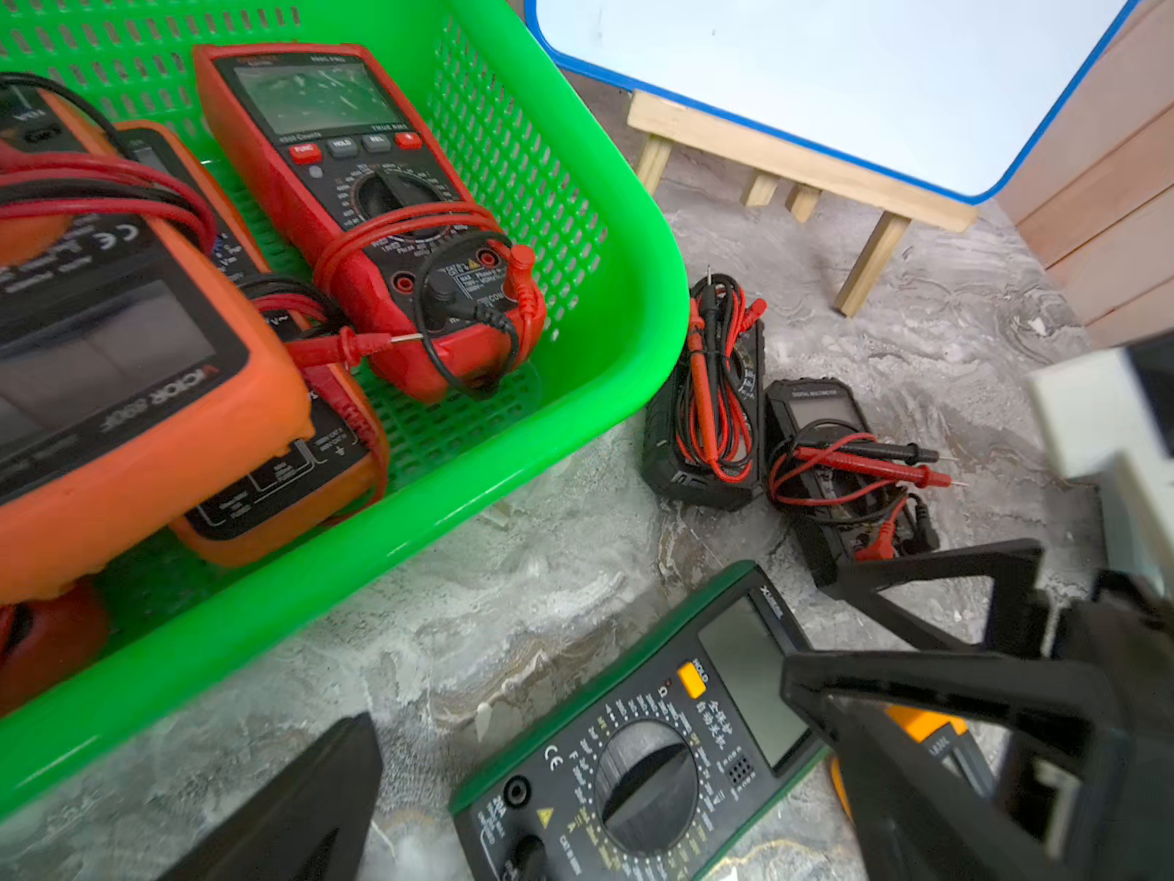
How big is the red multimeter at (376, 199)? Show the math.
Real size: about 17.3 cm
Endpoints: (270, 44), (498, 377)
Apparent size = sqrt((498 - 270)^2 + (377 - 44)^2) = 404 px
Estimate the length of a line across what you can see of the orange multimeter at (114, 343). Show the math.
Real size: about 9.1 cm
Endpoints: (114, 214), (114, 556)
Apparent size = 556 - 214 = 342 px
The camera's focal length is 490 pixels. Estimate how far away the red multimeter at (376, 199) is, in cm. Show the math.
Distance from the camera = focal length * real size / apparent size = 490 * 17.3 / 404 = 21.0 cm
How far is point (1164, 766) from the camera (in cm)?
10.1
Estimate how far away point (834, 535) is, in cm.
25.2
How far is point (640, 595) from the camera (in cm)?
24.7
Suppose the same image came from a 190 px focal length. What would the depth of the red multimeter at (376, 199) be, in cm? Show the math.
Distance from the camera = focal length * real size / apparent size = 190 * 17.3 / 404 = 8.1 cm
